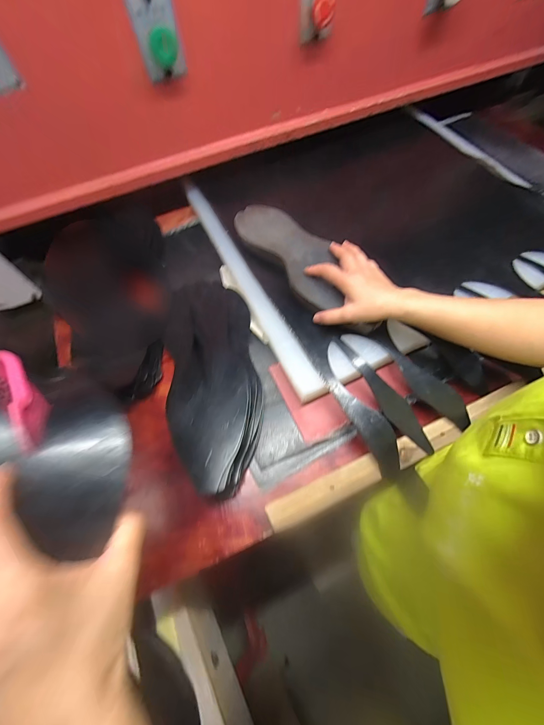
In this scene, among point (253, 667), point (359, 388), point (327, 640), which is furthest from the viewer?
point (327, 640)

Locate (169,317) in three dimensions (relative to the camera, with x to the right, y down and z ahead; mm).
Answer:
(-164, -73, 464)

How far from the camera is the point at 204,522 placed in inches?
14.51

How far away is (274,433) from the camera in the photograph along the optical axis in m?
0.413

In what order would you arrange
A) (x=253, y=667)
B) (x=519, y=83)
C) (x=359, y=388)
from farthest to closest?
(x=253, y=667) > (x=519, y=83) > (x=359, y=388)

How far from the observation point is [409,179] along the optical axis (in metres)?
0.652

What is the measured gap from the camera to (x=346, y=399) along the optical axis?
383mm

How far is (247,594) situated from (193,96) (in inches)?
59.92

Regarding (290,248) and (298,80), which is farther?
(298,80)

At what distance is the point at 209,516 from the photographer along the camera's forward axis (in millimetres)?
372

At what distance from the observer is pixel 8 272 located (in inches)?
21.42

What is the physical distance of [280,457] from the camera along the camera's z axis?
1.297 ft

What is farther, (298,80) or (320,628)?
(320,628)

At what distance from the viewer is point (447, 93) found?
25.48 inches

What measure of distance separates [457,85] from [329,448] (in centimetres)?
83.4

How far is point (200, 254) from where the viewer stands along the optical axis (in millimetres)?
582

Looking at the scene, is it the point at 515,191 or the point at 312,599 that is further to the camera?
the point at 312,599

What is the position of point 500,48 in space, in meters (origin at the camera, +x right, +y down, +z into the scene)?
(0.482, -0.660, 0.609)

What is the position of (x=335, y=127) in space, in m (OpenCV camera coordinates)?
(0.133, -0.491, 0.605)

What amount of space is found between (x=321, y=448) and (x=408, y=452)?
112 mm

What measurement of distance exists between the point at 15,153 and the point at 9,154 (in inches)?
0.46

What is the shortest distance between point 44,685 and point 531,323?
484 mm

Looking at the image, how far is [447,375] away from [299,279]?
0.266 meters
